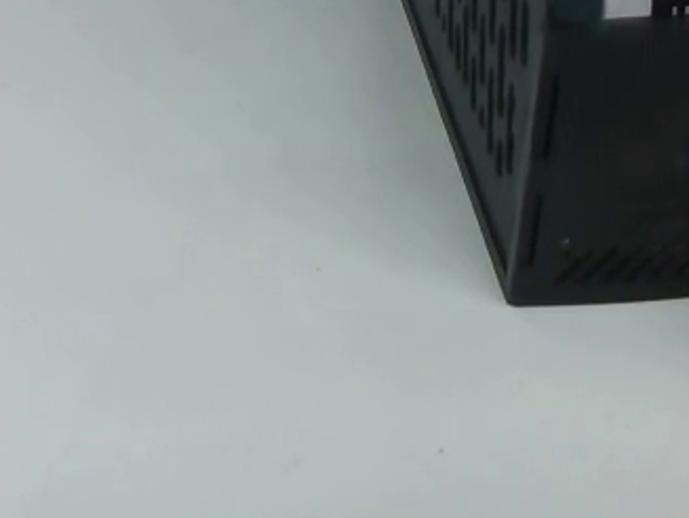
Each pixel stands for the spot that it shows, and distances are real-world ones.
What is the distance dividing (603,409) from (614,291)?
0.05 m

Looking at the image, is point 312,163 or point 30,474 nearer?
point 30,474

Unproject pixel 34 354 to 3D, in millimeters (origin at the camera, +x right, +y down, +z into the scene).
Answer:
(-93, 29, 377)

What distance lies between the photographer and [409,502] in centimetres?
33.9

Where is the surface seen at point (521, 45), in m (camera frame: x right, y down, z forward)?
(0.050, -0.061, 0.372)

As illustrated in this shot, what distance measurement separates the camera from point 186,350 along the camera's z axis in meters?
0.38

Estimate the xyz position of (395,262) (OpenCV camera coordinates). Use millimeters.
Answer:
(17, 1, 420)

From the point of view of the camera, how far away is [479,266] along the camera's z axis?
1.379ft

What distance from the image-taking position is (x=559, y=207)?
38.3 centimetres

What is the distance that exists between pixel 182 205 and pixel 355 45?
13.1 centimetres

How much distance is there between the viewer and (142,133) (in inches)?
18.75

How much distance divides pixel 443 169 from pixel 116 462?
7.00 inches

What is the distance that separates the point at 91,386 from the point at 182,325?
3.7 cm

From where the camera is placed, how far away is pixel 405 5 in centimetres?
55.0

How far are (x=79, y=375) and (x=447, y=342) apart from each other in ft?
0.37

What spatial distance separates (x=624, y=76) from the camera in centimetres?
35.7

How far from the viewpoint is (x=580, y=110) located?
0.36 metres

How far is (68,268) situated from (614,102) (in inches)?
7.00

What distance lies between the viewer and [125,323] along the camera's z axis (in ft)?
1.28

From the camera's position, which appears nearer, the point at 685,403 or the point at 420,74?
the point at 685,403

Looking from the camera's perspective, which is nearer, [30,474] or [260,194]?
[30,474]
